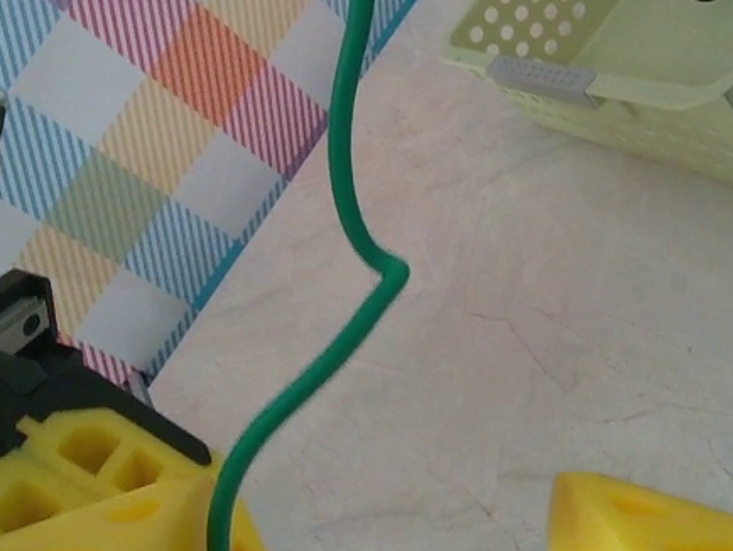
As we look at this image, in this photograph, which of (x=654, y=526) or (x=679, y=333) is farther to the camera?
(x=679, y=333)

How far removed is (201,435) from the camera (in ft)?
1.767

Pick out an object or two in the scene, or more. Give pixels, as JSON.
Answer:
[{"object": "green cable", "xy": [347, 120]}]

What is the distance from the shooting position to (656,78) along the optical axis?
1.206ft

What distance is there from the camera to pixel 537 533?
0.286 metres

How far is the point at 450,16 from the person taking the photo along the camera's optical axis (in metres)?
0.601

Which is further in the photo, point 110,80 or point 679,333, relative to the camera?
point 110,80

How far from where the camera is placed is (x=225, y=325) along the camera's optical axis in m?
0.609

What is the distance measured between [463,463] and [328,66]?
1.669 feet

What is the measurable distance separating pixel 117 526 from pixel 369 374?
0.350 metres

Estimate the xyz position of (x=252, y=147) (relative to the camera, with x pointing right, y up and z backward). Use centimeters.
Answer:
(-12.1, 13.6, -70.5)

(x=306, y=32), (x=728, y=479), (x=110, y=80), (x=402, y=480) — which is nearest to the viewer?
(x=728, y=479)

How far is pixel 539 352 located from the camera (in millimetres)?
335

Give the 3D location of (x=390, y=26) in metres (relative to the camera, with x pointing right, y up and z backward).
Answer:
(0.028, 0.281, -0.738)

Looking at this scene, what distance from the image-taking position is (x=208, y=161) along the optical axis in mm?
688

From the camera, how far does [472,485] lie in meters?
0.324

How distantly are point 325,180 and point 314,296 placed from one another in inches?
5.51

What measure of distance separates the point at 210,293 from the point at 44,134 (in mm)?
231
